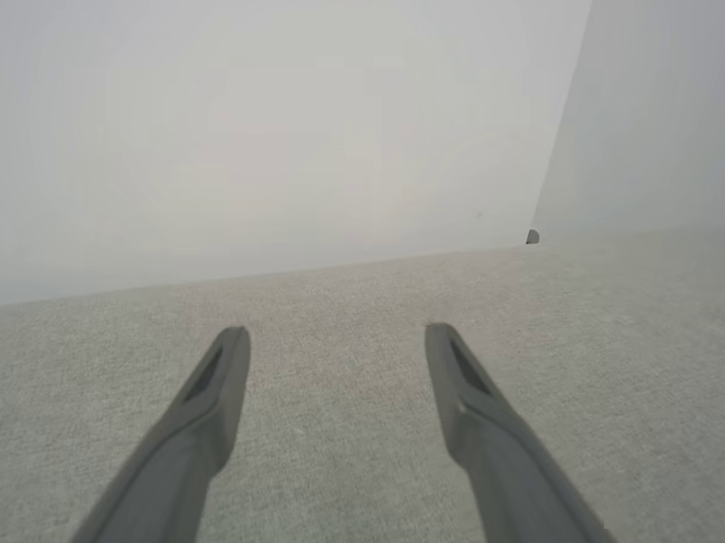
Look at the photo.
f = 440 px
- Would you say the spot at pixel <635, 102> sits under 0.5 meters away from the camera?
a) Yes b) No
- b
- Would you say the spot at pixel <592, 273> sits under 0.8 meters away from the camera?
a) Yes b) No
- a
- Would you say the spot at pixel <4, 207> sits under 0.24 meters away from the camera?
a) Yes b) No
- b
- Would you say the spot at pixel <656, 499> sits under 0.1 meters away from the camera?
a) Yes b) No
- b
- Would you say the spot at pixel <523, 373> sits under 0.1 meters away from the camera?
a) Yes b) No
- b
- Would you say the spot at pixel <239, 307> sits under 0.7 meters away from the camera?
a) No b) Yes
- b
